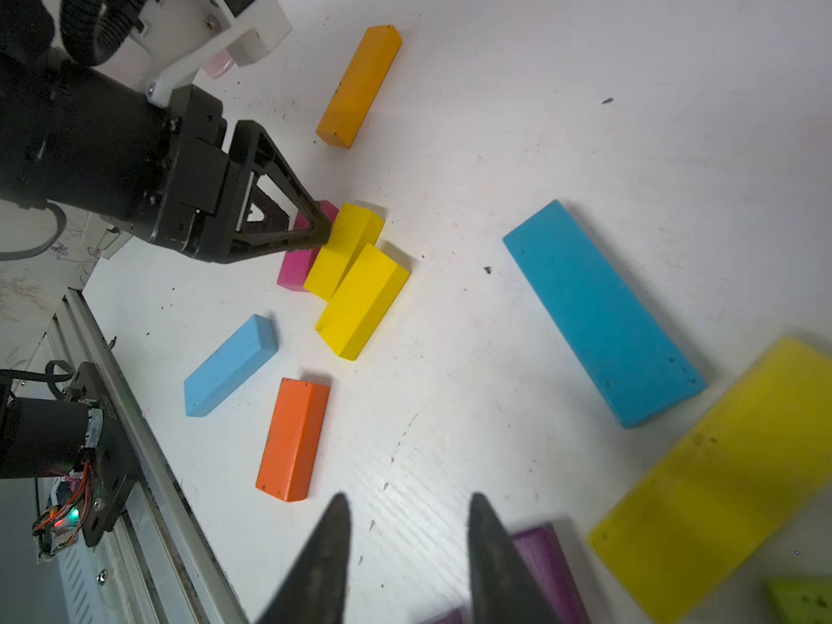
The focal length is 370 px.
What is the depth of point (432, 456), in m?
0.18
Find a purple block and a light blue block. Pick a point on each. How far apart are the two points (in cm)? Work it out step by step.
Purple block: pixel (537, 543), depth ≈ 13.2 cm
Light blue block: pixel (643, 375), depth ≈ 13.1 cm
Offset in the image plane ≈ 6.8 cm
Depth offset = 13.2 - 13.1 = 0.1 cm
Distance = √(offset in the image plane² + depth offset²) = √(6.8² + 0.1²) = 6.8 cm
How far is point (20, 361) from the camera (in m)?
0.55
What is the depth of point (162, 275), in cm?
39.4
